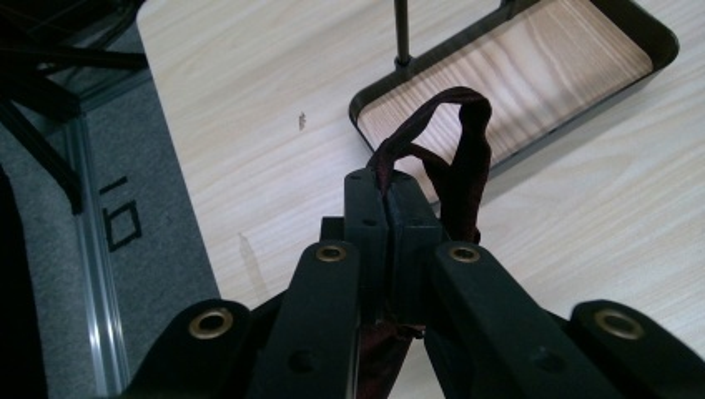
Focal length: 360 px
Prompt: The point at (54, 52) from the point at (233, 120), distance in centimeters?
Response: 114.6 cm

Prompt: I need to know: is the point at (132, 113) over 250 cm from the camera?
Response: No

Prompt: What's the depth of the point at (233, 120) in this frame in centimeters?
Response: 30.9 cm

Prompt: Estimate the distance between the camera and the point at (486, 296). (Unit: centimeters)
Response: 6.3 cm

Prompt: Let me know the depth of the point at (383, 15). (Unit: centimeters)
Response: 30.7 cm

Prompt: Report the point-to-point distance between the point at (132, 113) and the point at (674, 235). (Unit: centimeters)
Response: 135.4 cm

